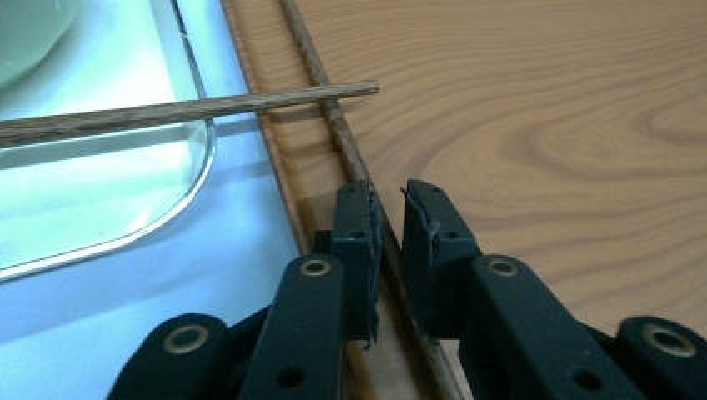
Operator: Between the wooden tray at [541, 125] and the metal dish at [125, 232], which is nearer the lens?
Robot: The metal dish.
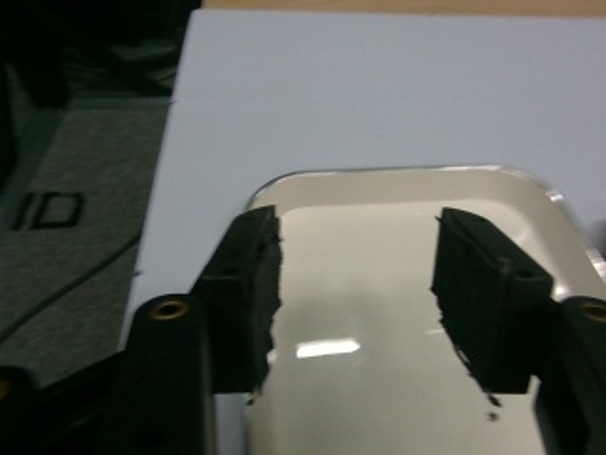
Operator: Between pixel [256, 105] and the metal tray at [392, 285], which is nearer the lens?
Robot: The metal tray at [392, 285].
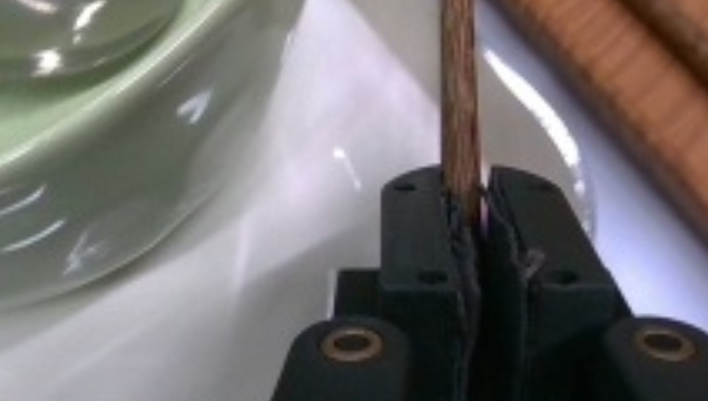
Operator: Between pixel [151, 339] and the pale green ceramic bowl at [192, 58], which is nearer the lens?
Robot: The pale green ceramic bowl at [192, 58].
